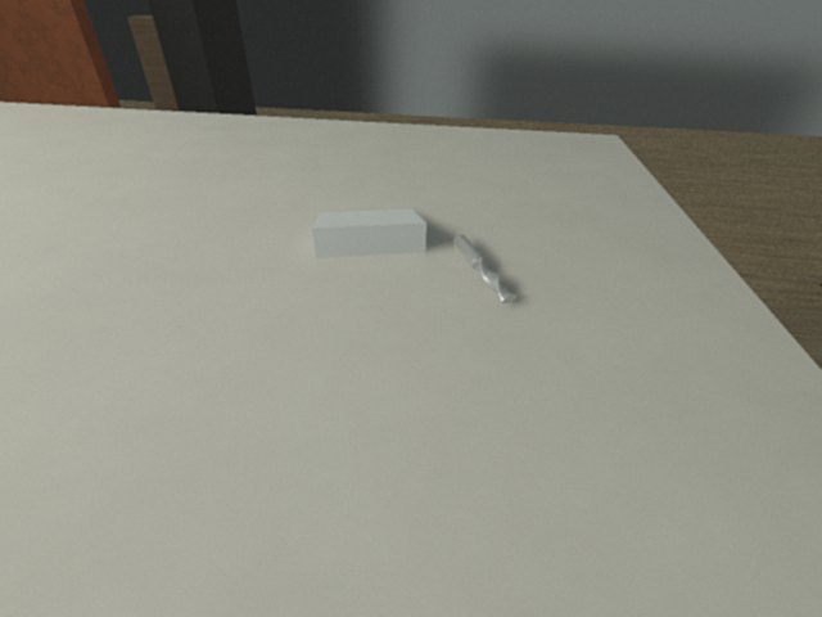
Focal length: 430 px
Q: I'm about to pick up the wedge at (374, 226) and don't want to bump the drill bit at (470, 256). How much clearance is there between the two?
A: 0.8 inches
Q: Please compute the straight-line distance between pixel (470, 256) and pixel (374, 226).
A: 2.5 inches
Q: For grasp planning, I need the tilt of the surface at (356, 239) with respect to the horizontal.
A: 90 deg
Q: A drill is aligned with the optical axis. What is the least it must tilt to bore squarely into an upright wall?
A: 36 deg
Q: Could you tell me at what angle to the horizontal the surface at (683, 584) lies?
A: 0 deg
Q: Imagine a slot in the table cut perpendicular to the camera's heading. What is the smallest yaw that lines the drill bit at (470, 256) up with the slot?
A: 73 deg
